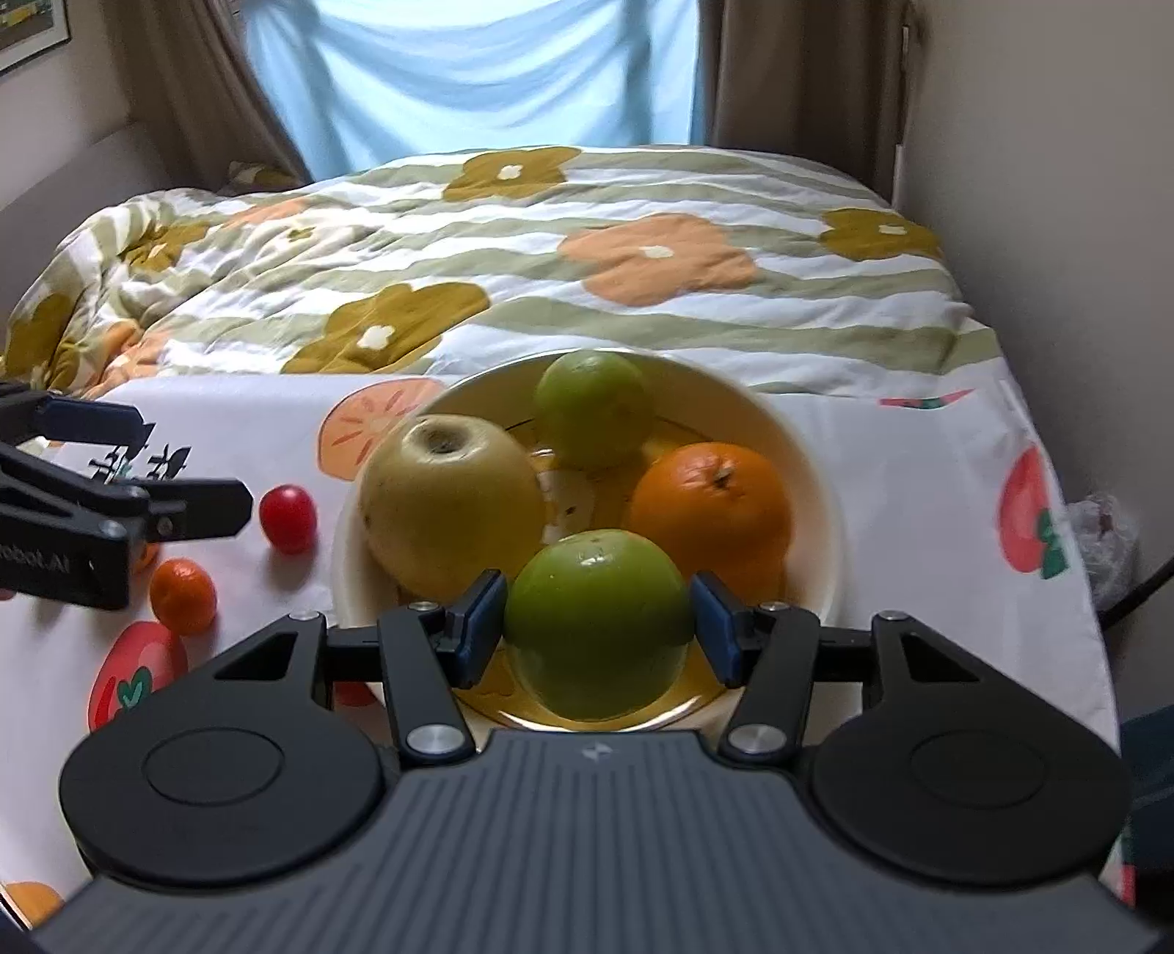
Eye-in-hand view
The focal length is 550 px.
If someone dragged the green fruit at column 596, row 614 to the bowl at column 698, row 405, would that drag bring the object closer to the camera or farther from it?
farther
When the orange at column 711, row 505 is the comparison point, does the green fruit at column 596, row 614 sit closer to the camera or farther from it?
closer
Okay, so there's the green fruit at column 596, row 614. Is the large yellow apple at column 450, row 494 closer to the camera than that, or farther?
farther
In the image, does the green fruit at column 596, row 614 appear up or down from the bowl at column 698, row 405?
down
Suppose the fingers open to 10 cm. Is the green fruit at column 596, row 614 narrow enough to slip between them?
Yep
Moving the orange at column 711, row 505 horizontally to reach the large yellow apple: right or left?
left
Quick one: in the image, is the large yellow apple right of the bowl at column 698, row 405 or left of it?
left
